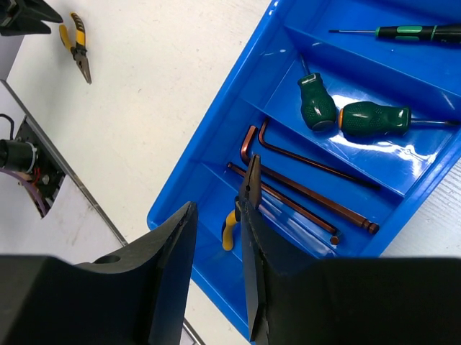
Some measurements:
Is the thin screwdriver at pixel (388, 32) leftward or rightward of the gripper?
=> right
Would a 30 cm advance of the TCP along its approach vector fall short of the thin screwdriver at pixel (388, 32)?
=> no
